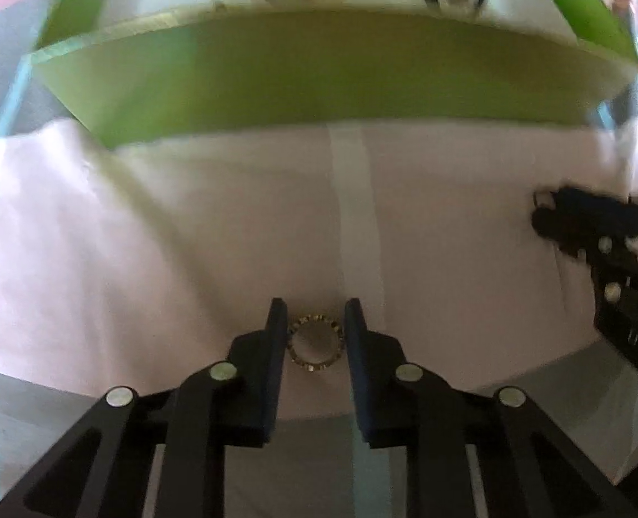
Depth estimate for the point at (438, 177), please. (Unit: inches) 6 inches.
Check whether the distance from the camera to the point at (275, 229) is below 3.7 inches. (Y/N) N.
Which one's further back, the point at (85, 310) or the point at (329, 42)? The point at (85, 310).
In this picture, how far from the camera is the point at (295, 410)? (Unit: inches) 5 inches.
